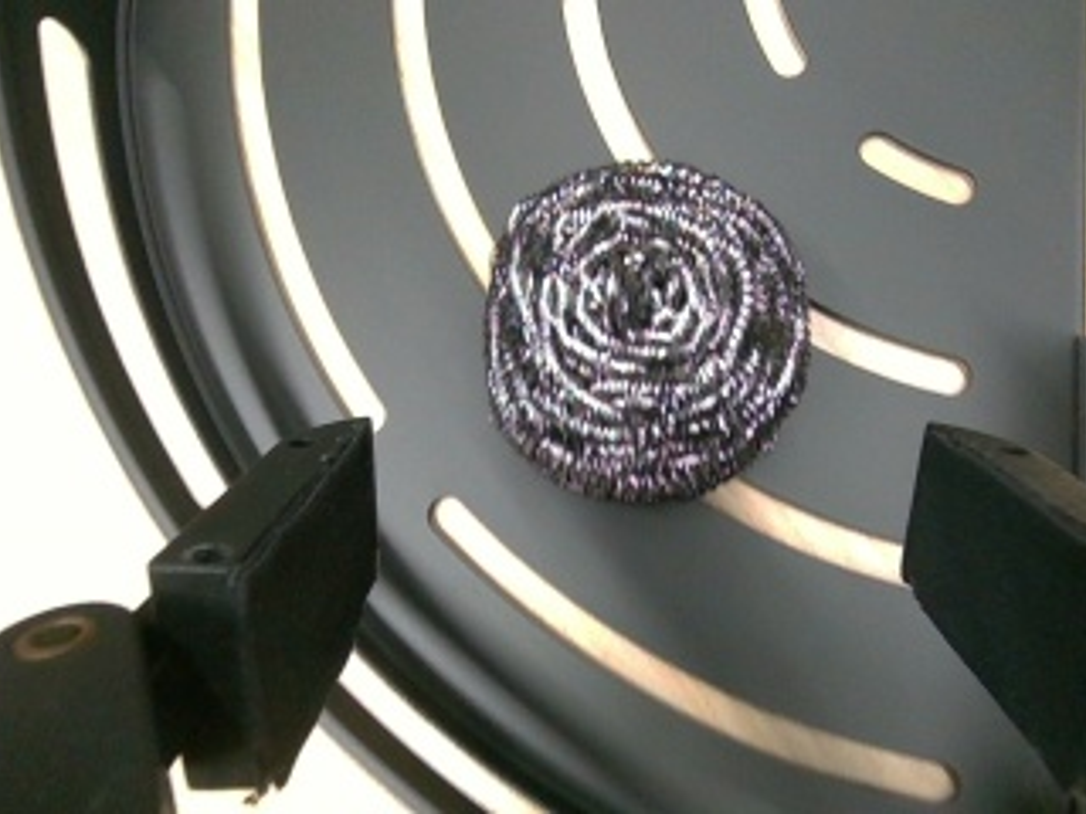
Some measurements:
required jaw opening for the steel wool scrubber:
5 centimeters
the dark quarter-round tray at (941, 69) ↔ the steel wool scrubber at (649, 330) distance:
10 centimeters
